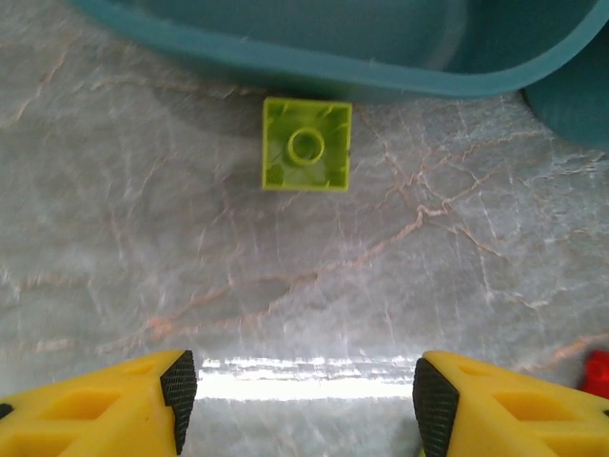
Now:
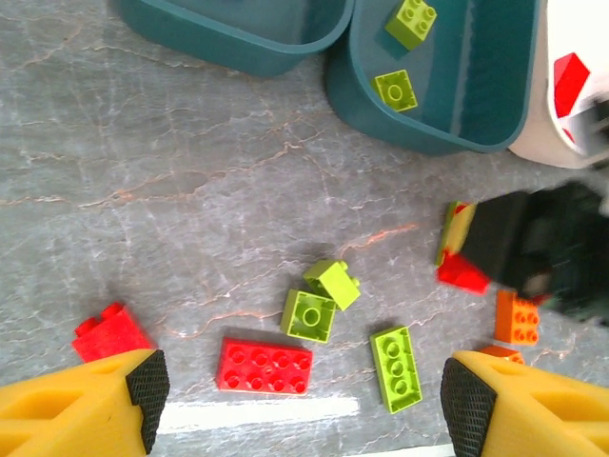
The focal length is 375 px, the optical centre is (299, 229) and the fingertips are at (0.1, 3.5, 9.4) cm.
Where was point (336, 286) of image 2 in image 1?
out of view
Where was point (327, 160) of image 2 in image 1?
[492, 229]
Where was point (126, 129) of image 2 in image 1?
[154, 221]
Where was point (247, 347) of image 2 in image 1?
out of view
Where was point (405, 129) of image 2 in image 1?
out of view
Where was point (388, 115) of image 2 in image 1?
out of view
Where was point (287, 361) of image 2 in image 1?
out of view
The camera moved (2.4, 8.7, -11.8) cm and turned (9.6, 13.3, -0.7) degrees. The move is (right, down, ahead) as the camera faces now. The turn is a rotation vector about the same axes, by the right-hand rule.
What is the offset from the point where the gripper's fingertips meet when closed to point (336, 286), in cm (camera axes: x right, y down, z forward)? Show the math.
Same point in image 1: out of view, so can't triangulate
Depth by eye ≈ 26.6 cm
Right of the camera = (x − centre x) × depth ÷ focal length = (336 − 299) × 26.6 ÷ 375 = 2.6 cm
Down from the camera = (y − centre y) × depth ÷ focal length = (286 − 229) × 26.6 ÷ 375 = 4.0 cm
Offset = (right, down, depth) − fingertips = (2.6, 4.0, 26.6) − (0.1, 3.5, 9.4) = (2.5, 0.5, 17.2) cm
If I closed now, would that point be between the fingertips? no
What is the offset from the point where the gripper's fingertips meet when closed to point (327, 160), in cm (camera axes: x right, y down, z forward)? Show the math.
Same point in image 1: (492, 229)
Lens distortion: small
With the camera's turn undone = (492, 229) rotated by (-9.6, -13.3, 0.7) degrees = (393, 292)
Shift in y = 292 − 160 = 132 px
Pixels from centre = 292 − 229 = 63 px
Depth = (focal length × move down − pixels from centre × move ahead) ÷ shift = (375 × 8.7 − 63 × (-11.8)) ÷ 132 = (3262.5 − (-743.4)) ÷ 132 = 4005.9 ÷ 132 = 30.3 cm
Right of the camera = (x − centre x) × depth ÷ focal length = (327 − 299) × 30.3 ÷ 375 = 2.3 cm
Down from the camera = (y − centre y) × depth ÷ focal length = (160 − 229) × 30.3 ÷ 375 = -5.6 cm
Offset = (right, down, depth) − fingertips = (2.3, -5.6, 30.3) − (0.1, 3.5, 9.4) = (2.2, -9.1, 20.9) cm
If I closed now, would that point be between the fingertips? no
